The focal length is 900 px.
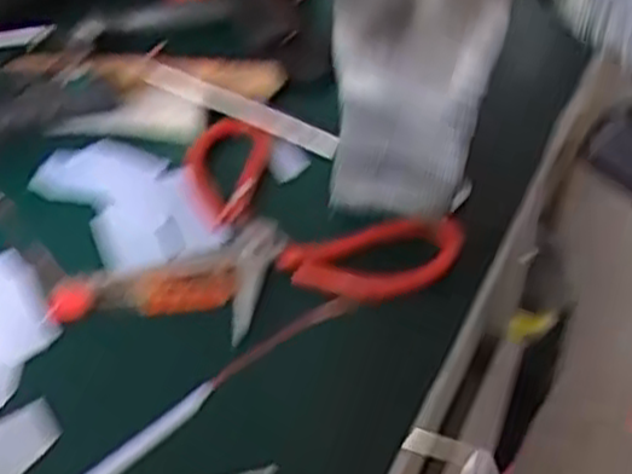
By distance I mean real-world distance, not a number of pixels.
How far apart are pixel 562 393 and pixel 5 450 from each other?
41.34 inches

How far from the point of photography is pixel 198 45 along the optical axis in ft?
1.979

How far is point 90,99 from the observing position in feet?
1.616

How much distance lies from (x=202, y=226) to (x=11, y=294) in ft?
0.334

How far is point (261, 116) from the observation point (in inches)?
20.13

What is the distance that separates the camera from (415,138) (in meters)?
0.428

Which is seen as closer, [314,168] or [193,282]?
[193,282]

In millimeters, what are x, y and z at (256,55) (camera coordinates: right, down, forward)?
(-38, -116, 570)

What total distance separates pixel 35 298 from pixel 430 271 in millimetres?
196

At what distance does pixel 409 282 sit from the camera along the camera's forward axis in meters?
0.439

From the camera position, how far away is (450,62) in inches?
15.92

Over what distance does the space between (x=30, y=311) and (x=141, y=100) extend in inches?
5.56

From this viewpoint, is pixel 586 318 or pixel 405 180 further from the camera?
pixel 586 318

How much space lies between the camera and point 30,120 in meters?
0.476

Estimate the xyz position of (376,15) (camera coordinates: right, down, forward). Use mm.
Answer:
(28, -101, 409)

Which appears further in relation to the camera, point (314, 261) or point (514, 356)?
point (514, 356)

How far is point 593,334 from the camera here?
1211 millimetres

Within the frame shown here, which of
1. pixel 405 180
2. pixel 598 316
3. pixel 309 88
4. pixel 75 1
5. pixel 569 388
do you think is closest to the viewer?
pixel 405 180

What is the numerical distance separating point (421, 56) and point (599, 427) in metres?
1.067

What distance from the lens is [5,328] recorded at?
42.8 centimetres

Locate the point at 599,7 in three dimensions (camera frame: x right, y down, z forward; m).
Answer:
(0.123, -0.099, 0.390)

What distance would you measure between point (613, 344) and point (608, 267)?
0.184 meters

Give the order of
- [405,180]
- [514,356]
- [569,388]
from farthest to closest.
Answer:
[569,388], [514,356], [405,180]
